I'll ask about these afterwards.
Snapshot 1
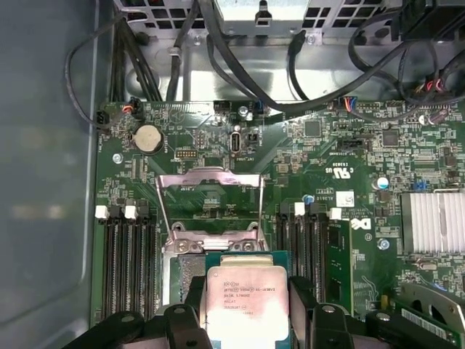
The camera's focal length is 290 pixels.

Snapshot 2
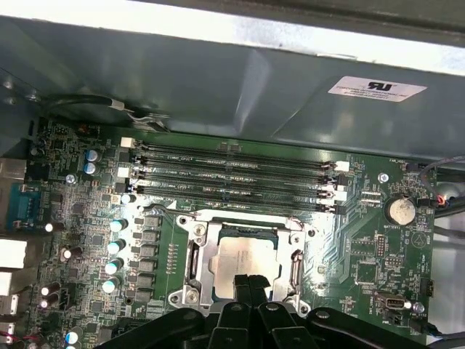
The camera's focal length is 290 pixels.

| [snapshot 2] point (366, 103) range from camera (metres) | 0.120 |
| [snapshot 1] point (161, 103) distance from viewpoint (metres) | 0.221 |
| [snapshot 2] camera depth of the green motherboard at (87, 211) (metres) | 0.204 |
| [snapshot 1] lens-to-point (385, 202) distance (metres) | 0.209 |
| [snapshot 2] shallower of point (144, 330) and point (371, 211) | point (144, 330) |
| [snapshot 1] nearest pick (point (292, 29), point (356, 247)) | point (292, 29) |
